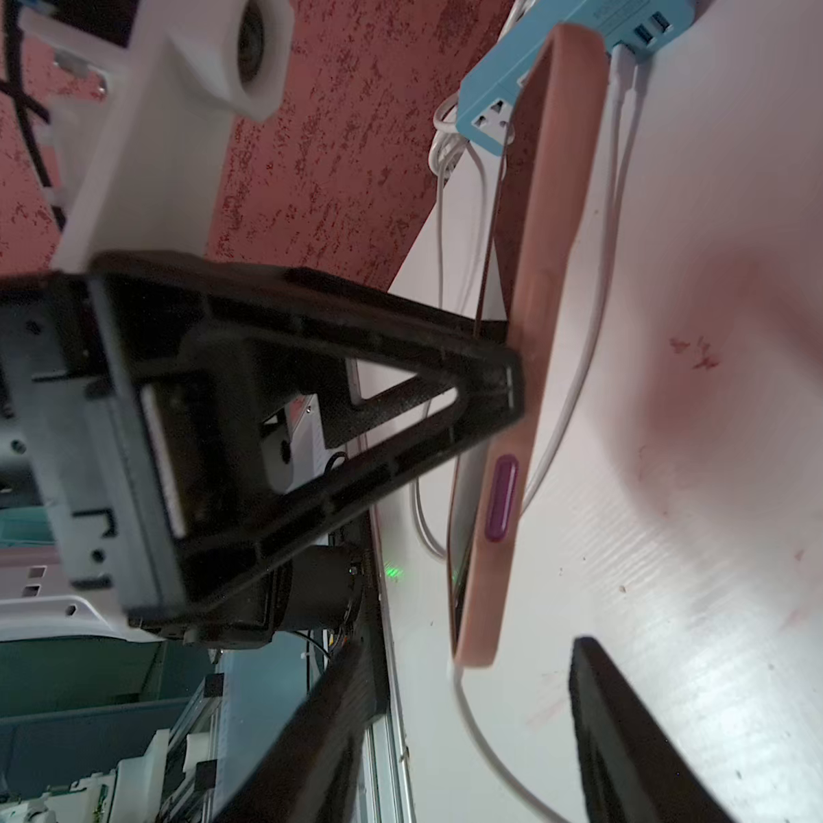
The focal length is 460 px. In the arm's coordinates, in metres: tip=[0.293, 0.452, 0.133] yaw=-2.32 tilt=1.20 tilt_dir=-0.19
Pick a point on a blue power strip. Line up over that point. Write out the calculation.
Blue power strip: at (642, 27)
Spot straight below the gripper: (742, 660)
Error right in the image ≈ 0.029 m (measured in the arm's xy plane; from this camera angle, the point appears left of the landing spot)
Error up in the image ≈ 0.273 m
Image right, in the arm's axes = (cos(yaw), sin(yaw)) = (cos(-2.32), sin(-2.32)) = (-0.681, -0.732)
Image up, in the arm's axes = (-sin(yaw), cos(yaw)) = (0.732, -0.681)
Move = error right × image right + error up × image up = 0.029 × (-0.681, -0.732) + 0.273 × (0.732, -0.681) = (0.180, -0.207) m
Target = tip + move = (0.293, 0.452) + (0.180, -0.207) = (0.473, 0.245) m
Distance to move = √(0.180² + (-0.207)²) = 0.274 m
Lined up already (within 0.02 m)? 0.274 ≥ 0.02, so no
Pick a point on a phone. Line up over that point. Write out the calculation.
Phone: at (559, 104)
Spot straight below the gripper: (742, 660)
Error right in the image ≈ 0.051 m (measured in the arm's xy plane; from this camera angle, the point appears left of the landing spot)
Error up in the image ≈ 0.092 m
Image right, in the arm's axes = (cos(yaw), sin(yaw)) = (cos(-2.32), sin(-2.32)) = (-0.681, -0.732)
Image up, in the arm's axes = (-sin(yaw), cos(yaw)) = (0.732, -0.681)
Move = error right × image right + error up × image up = 0.051 × (-0.681, -0.732) + 0.092 × (0.732, -0.681) = (0.033, -0.100) m
Target = tip + move = (0.293, 0.452) + (0.033, -0.100) = (0.326, 0.352) m
Distance to move = √(0.033² + (-0.100)²) = 0.105 m
Lined up already (within 0.02 m)? 0.105 ≥ 0.02, so no
